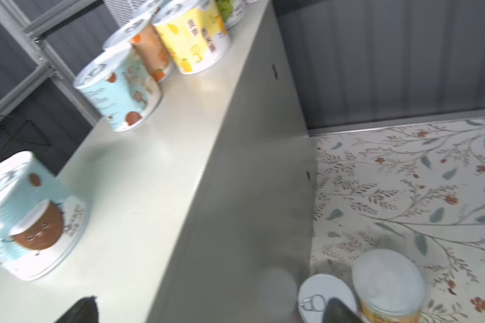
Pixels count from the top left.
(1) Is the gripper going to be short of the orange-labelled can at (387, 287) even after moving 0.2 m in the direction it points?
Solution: no
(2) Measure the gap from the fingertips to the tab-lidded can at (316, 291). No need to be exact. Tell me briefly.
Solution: Approximately 0.35 m.
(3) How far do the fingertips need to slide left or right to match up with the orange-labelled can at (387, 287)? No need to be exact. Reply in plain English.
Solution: 0.22 m to the right to line up with the orange-labelled can at (387, 287).
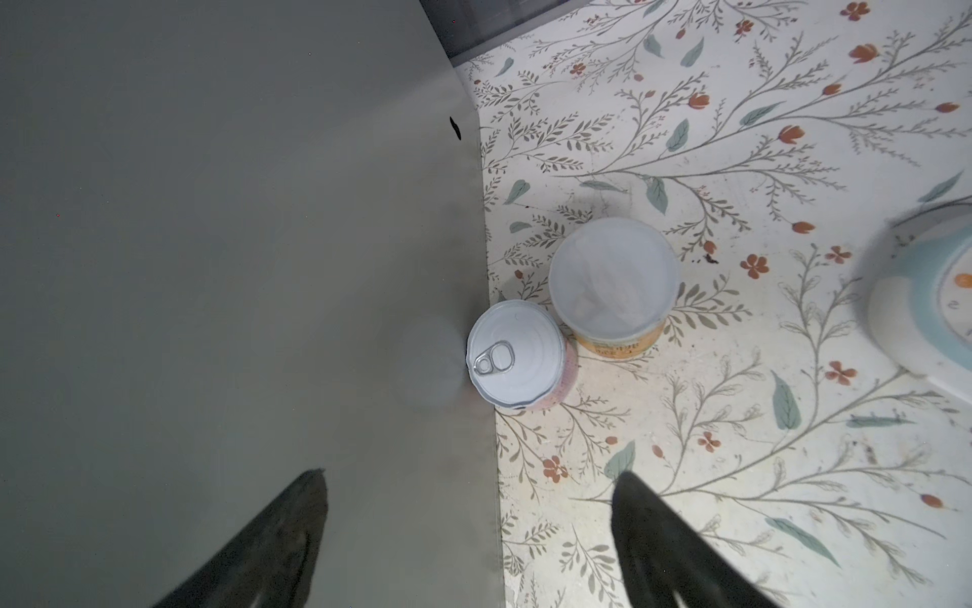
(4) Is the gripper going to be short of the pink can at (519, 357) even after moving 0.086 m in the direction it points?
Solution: yes
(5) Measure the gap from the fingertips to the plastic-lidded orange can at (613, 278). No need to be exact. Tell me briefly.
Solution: Approximately 0.16 m.
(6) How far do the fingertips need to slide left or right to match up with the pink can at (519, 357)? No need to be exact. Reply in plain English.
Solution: 0.04 m to the right to line up with the pink can at (519, 357).
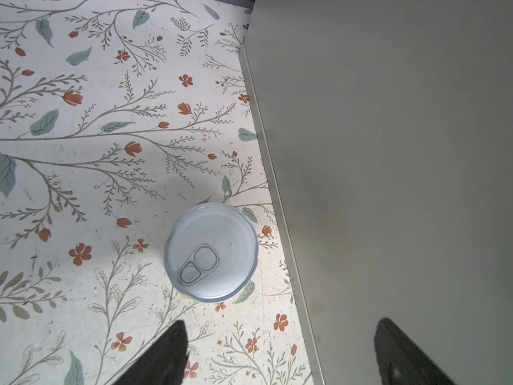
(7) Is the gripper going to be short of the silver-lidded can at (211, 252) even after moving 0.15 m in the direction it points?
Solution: no
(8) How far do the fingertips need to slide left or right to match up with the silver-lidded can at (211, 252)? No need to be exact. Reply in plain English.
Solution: 0.05 m to the left to line up with the silver-lidded can at (211, 252).
